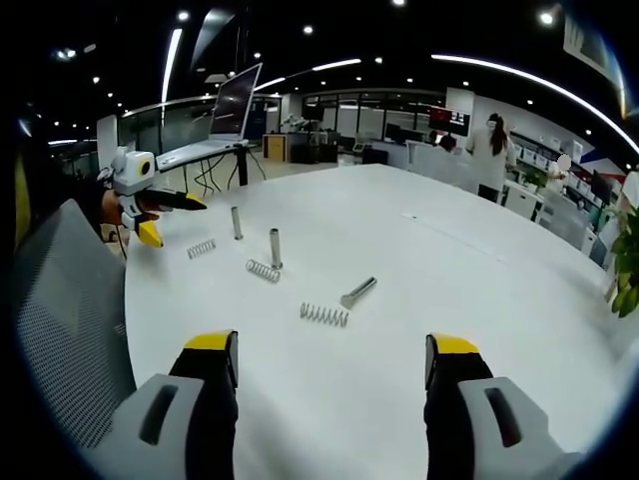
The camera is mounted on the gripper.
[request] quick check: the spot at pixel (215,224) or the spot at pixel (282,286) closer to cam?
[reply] The spot at pixel (282,286)
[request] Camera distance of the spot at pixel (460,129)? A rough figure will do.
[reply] 8 feet
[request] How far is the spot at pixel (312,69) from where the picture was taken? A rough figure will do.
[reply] 13 feet
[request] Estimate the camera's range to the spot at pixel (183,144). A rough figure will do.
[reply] 14 feet
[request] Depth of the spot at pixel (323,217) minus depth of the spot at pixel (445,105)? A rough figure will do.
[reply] -11 feet
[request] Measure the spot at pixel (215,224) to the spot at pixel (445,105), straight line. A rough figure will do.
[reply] 19 feet
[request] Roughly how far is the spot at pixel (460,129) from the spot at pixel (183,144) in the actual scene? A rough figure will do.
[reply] 20 feet
